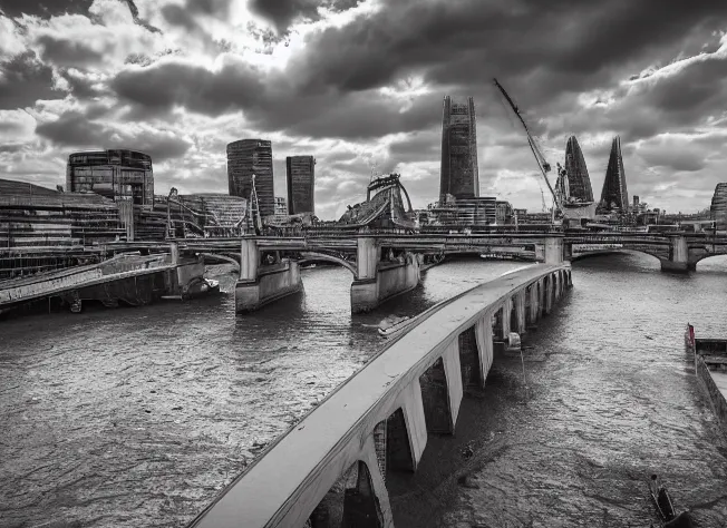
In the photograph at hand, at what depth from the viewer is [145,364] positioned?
35.1 meters

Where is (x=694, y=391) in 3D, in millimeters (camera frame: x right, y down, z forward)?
(17779, 6879, 25993)

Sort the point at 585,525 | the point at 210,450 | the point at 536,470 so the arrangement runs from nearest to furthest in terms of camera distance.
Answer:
the point at 585,525
the point at 536,470
the point at 210,450

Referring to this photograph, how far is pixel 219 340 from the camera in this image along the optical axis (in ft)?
142

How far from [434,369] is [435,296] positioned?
1909 inches

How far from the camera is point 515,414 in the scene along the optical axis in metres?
23.4

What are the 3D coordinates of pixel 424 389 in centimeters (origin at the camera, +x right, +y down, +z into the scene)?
(252, 521, 2023)

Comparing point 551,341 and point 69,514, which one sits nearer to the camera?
point 69,514

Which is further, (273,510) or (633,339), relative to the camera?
(633,339)

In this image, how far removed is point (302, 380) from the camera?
30404 millimetres

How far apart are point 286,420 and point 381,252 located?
47.6 meters

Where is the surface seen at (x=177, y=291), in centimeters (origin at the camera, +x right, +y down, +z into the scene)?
(-2719, 405, 7213)

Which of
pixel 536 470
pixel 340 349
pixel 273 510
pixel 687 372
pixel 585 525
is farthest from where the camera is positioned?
pixel 340 349

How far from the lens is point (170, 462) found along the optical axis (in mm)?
19919

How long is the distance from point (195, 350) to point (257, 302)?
2164cm

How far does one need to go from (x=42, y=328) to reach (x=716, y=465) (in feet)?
178

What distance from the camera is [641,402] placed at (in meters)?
24.7

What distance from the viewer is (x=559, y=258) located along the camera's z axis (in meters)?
67.7

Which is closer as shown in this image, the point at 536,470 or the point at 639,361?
the point at 536,470

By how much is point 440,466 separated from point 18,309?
55.1 metres

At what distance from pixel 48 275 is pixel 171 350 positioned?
3655 cm

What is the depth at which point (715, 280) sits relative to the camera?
77280 mm

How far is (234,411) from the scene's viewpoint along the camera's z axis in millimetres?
25386
